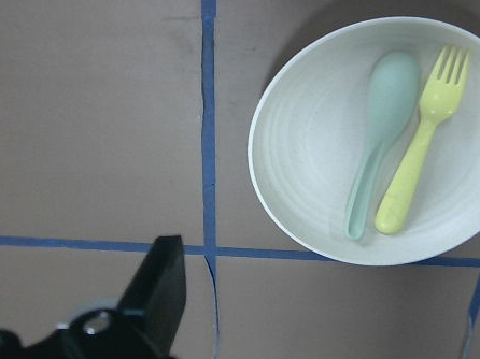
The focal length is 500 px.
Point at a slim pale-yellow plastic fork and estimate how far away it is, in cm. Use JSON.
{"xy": [443, 88], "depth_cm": 34.1}
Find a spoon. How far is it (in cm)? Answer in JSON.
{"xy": [393, 83], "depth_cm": 34.7}
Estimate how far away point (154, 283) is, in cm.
11.4
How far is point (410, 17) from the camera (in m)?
0.315
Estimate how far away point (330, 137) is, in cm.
37.5
